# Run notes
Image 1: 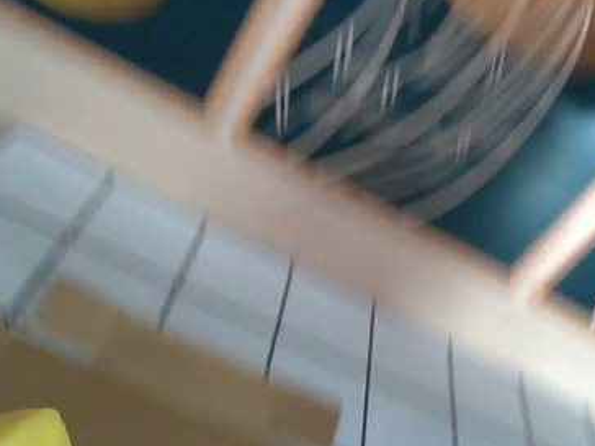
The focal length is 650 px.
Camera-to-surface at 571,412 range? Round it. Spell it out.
seventy-three centimetres

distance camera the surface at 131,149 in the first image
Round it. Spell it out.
sixty-four centimetres

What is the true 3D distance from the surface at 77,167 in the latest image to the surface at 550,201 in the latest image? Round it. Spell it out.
forty-five centimetres

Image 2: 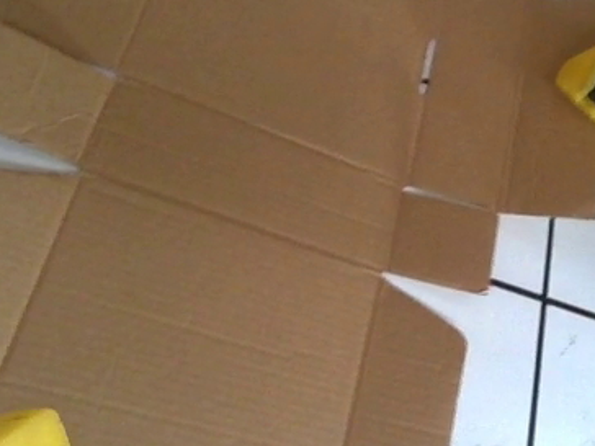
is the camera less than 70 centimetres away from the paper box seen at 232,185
yes

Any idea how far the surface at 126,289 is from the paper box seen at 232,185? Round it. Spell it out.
seven centimetres

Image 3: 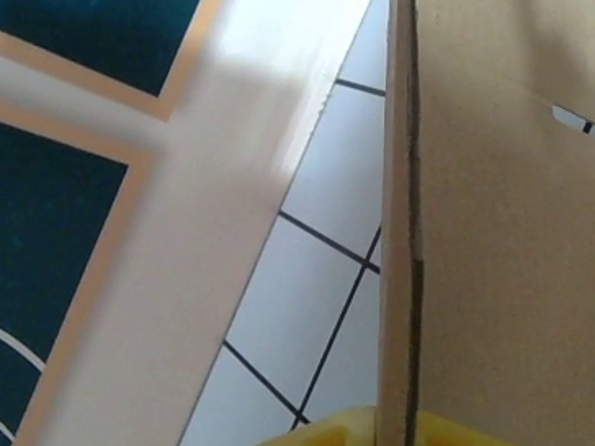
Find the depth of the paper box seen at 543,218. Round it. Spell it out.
sixteen centimetres

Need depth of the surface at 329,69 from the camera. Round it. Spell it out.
forty-four centimetres

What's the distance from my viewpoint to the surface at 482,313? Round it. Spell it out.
fifteen centimetres

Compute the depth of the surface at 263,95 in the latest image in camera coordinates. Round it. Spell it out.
forty-two centimetres

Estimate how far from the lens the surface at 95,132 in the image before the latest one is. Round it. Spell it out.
twenty-nine centimetres

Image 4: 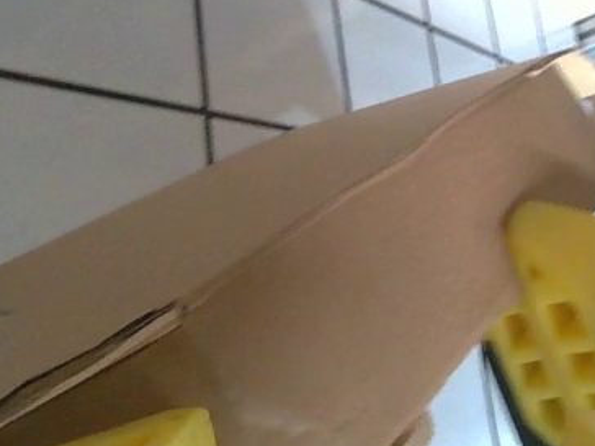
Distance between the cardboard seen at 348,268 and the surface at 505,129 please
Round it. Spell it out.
eight centimetres

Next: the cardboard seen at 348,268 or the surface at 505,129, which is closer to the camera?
the cardboard seen at 348,268

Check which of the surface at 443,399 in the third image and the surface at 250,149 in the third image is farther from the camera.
the surface at 250,149 in the third image

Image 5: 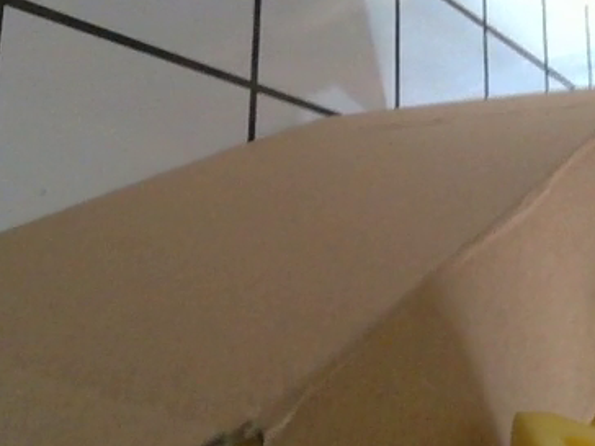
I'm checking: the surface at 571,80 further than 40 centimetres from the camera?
yes

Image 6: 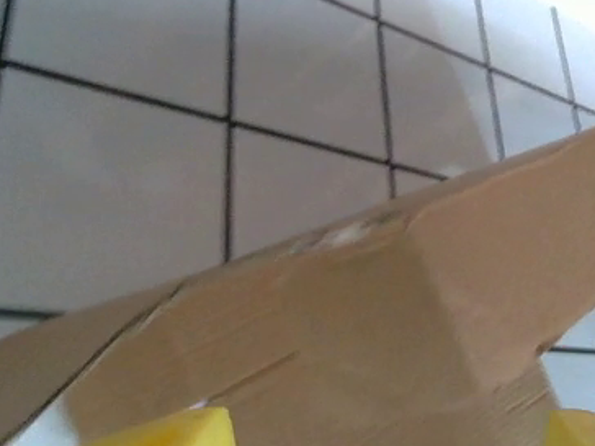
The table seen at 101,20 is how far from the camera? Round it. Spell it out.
thirty centimetres

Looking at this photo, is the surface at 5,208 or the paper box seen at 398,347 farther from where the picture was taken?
the surface at 5,208

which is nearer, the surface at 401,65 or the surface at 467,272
the surface at 467,272

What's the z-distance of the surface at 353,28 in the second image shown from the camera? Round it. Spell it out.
thirty-five centimetres

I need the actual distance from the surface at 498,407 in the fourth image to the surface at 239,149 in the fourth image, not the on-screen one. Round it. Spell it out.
twenty-five centimetres

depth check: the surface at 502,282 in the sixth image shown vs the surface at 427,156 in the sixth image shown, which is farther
the surface at 427,156 in the sixth image shown

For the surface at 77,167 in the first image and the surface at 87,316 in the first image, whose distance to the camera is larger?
the surface at 77,167 in the first image

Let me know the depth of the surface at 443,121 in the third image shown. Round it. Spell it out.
fourteen centimetres

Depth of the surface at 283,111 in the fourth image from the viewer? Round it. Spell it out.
thirty-four centimetres

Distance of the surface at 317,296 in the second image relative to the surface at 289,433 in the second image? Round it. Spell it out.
six centimetres

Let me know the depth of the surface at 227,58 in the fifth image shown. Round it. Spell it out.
twenty-six centimetres

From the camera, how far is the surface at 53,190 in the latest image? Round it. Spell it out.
twenty-six centimetres

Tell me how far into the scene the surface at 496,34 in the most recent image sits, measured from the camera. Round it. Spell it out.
forty-seven centimetres

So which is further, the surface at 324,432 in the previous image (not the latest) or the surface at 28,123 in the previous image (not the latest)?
the surface at 28,123 in the previous image (not the latest)

